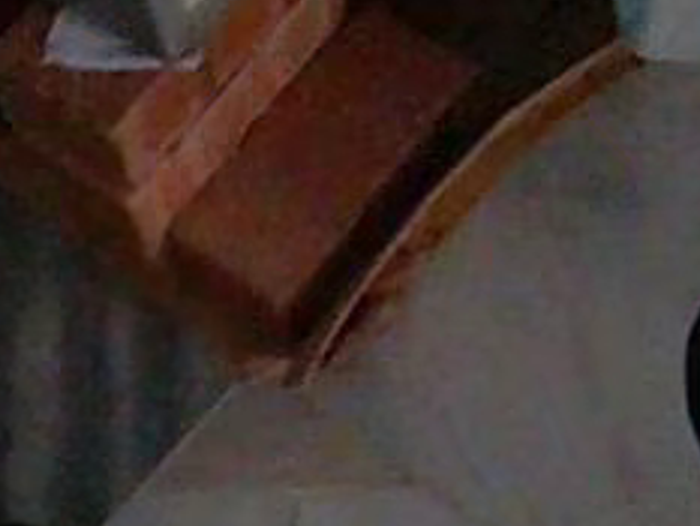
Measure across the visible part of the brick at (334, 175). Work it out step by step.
True size ≈ 9.3 cm
Opposite edges: (262, 118), (382, 213)
Size in the image = sqrt((382 - 262)^2 + (213 - 118)^2) = 153 px
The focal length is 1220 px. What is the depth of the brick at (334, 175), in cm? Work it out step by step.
Distance from the camera = focal length * true size / size in the image = 1220 * 9.3 / 153 = 74.2 cm
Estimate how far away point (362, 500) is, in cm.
71.2
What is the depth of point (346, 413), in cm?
73.5
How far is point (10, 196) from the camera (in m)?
0.83
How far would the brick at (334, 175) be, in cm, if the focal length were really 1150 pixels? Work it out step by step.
Distance from the camera = focal length * true size / size in the image = 1150 * 9.3 / 153 = 69.9 cm
